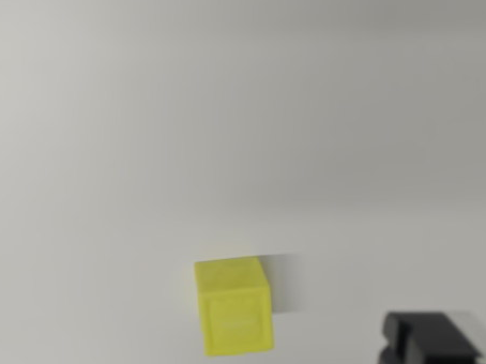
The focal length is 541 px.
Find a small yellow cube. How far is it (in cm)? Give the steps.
Position in the image: (232, 307)
Edges: (230, 259), (241, 353)
Apparent span = √((241 - 230)² + (353 - 259)²) = 95 px
Actual span ≈ 7.4 cm
Distance = focal length × actual span / apparent span = 541 × 7.4 / 95 = 42.1 cm
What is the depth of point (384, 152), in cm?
43.0
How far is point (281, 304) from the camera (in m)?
0.468
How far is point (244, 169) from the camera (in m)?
0.433
